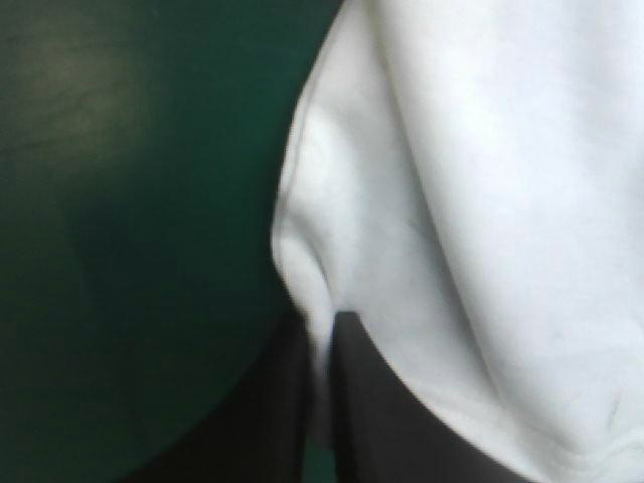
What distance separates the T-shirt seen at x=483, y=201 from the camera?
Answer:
Relative to the camera, the T-shirt seen at x=483, y=201 sits at a depth of 105 millimeters.
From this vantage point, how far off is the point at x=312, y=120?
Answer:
From the lens, the point at x=312, y=120 is about 101 millimeters away.
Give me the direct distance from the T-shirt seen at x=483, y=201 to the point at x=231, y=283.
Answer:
Between the T-shirt seen at x=483, y=201 and the point at x=231, y=283, the distance is 59 millimeters.
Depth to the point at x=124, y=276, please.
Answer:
In this image, the depth of the point at x=124, y=276 is roughly 113 millimeters.
